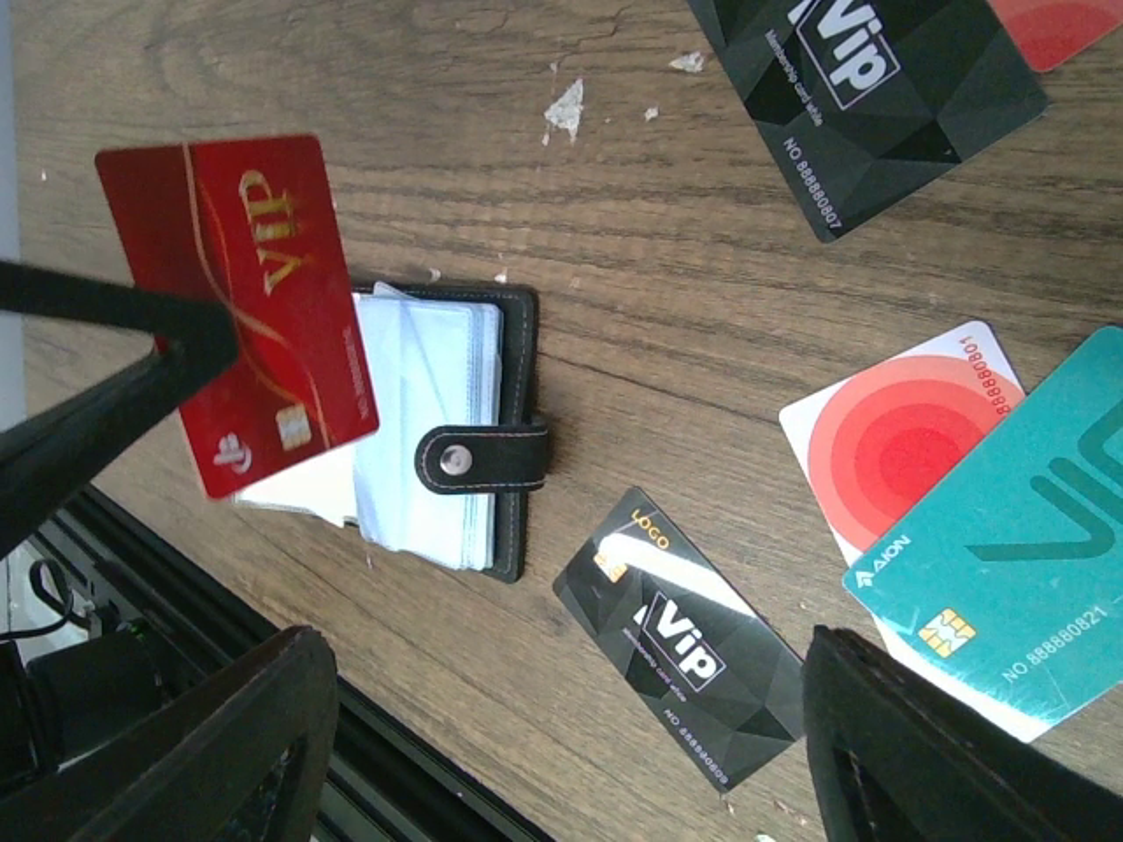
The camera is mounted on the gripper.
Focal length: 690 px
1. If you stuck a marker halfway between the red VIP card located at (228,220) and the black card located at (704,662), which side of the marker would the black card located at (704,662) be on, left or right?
right
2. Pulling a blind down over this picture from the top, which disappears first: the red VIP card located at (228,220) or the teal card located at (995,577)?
the red VIP card
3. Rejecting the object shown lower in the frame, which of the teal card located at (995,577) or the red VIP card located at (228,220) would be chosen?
the red VIP card
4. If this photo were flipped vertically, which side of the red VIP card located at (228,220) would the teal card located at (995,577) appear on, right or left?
right
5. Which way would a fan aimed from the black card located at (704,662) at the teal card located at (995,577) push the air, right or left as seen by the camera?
right
